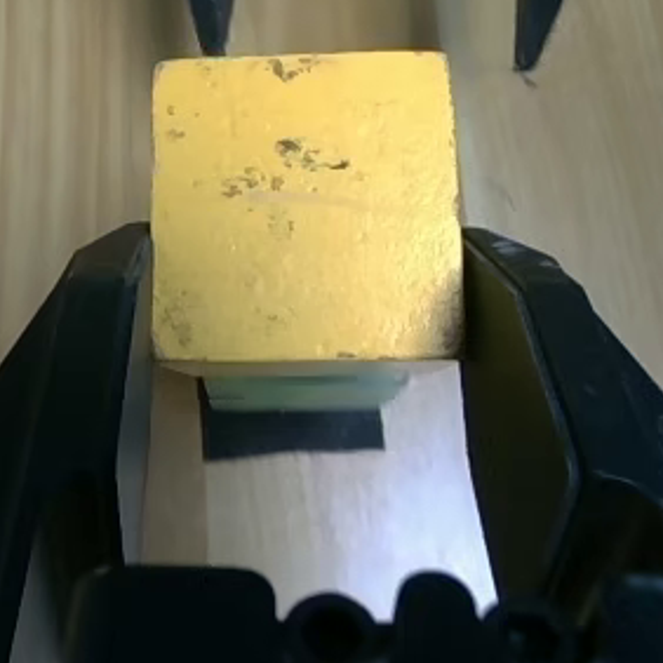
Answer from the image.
Question: Would a ruler show the yellow block as wider than 3 inches? Reply YES or NO.
Answer: NO

Question: Tell me the distance from the camera to the yellow block. [inches] A rough figure will do.
Answer: I'd estimate 4 inches.

